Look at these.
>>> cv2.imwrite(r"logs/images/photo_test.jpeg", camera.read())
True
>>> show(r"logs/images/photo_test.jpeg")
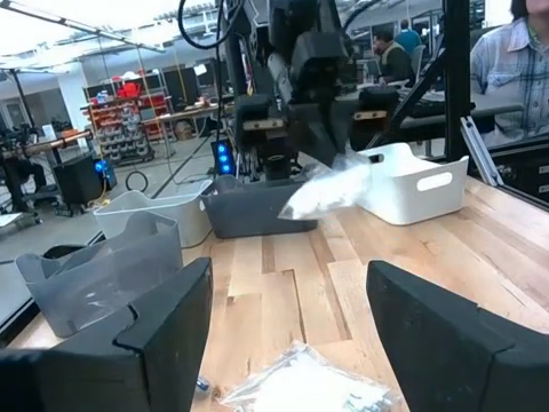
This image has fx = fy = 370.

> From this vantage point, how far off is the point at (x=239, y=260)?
0.429 metres.
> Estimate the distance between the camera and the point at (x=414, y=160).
0.535 metres.
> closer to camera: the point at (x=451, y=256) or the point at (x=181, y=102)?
The point at (x=451, y=256).
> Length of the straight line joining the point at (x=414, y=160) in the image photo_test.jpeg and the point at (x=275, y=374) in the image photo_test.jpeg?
0.377 metres.
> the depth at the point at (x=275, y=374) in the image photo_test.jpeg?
0.277 metres.
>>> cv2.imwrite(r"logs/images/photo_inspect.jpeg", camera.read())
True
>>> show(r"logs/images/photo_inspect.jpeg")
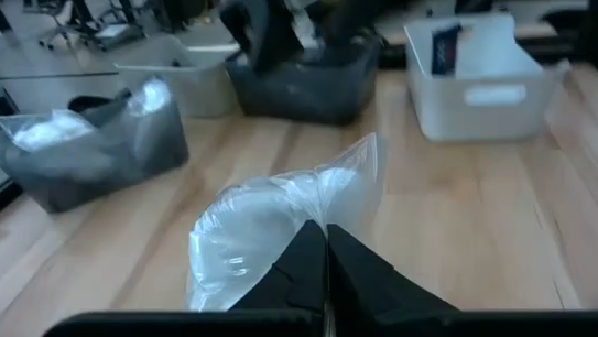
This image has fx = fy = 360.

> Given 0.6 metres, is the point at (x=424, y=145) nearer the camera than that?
Yes.
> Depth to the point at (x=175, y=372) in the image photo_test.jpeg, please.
0.072 metres.
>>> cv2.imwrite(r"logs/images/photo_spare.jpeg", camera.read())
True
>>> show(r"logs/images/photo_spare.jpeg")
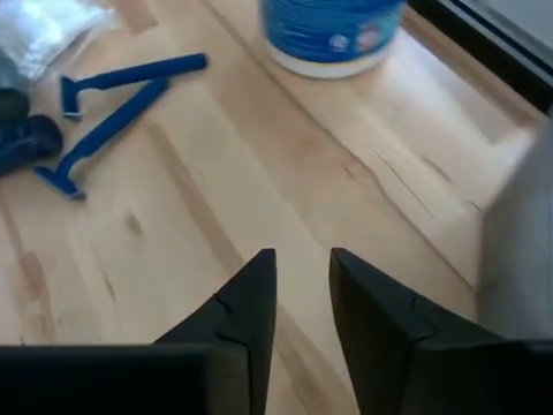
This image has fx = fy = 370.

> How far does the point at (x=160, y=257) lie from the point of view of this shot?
0.230 metres.
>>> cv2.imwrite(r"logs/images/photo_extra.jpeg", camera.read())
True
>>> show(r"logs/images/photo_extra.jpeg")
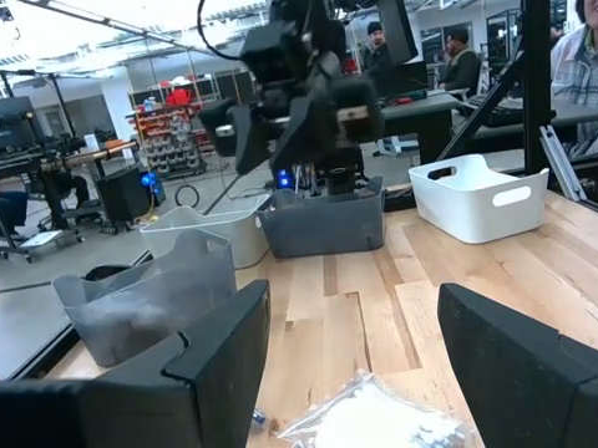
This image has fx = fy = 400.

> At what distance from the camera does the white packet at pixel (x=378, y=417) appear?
0.260 metres.
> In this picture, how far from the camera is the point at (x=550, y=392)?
0.061 metres.
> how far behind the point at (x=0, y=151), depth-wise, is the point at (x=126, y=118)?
0.804 metres.
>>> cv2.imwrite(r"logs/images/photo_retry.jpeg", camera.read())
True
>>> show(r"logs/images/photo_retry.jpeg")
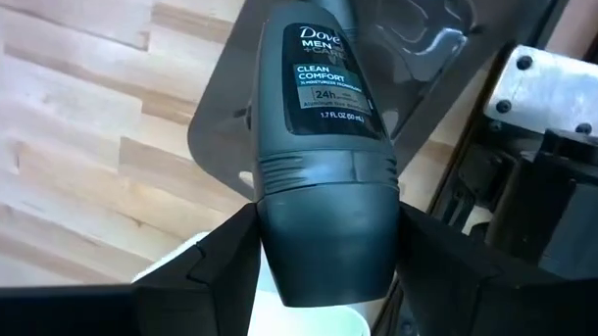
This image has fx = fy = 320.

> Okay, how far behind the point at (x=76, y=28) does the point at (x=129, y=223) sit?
0.055 metres.
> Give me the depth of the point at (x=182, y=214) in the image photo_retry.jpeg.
0.329 metres.
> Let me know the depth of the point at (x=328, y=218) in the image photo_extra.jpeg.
0.523 metres.
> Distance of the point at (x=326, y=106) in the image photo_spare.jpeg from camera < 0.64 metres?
Yes.
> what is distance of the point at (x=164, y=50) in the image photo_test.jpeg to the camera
3.759 metres.
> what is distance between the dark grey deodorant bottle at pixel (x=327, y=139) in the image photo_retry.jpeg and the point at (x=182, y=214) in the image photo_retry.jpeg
0.276 metres.
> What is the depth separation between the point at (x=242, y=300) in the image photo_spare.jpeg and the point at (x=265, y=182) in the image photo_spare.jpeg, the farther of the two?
0.174 metres.
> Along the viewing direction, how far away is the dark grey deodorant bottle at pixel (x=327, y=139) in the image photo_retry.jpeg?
0.090 metres.
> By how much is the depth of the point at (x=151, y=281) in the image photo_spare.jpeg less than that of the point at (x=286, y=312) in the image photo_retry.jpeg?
0.112 metres.
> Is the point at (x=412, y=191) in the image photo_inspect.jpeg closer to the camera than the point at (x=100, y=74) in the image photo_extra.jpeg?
Yes.
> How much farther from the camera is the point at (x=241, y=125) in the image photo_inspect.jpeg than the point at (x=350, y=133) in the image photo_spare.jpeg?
0.246 metres.
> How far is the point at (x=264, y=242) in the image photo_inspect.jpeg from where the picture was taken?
0.120 metres.
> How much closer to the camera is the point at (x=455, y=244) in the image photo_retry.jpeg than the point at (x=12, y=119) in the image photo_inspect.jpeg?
0.338 metres.
